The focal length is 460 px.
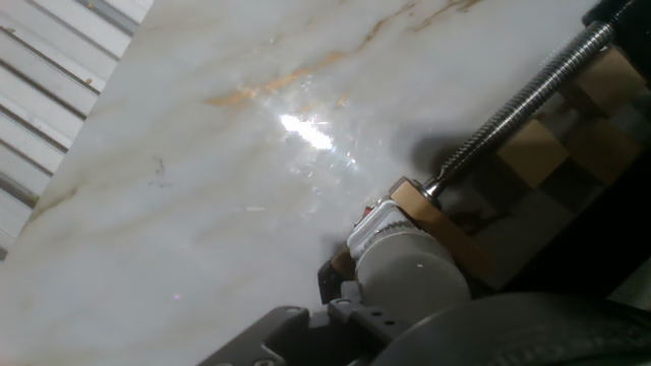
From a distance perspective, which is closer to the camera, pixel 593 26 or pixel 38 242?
pixel 593 26

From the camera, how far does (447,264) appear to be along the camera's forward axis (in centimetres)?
18.8

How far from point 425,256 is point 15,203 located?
290 mm

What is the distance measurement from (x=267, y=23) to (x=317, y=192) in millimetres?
114

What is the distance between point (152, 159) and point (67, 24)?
105mm

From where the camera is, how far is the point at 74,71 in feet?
1.017

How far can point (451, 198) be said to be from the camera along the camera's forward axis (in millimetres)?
302

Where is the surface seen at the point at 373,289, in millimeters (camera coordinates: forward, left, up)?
(189, -17, -43)

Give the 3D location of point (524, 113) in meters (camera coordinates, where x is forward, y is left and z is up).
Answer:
(0.272, -0.113, 0.042)

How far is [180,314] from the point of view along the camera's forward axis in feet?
1.045

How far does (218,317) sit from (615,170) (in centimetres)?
26.7

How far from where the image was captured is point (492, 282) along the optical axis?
30.5cm

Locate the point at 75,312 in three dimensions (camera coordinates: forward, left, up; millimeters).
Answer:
(323, 179, -89)

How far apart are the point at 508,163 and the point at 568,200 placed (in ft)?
0.204

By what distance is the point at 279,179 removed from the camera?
1.006 ft

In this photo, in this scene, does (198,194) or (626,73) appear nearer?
(626,73)

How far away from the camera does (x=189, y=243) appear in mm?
314

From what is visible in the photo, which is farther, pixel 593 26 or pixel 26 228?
pixel 26 228

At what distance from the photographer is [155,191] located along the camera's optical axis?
312 millimetres

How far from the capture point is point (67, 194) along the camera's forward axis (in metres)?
0.317

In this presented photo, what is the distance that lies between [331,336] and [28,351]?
303 millimetres
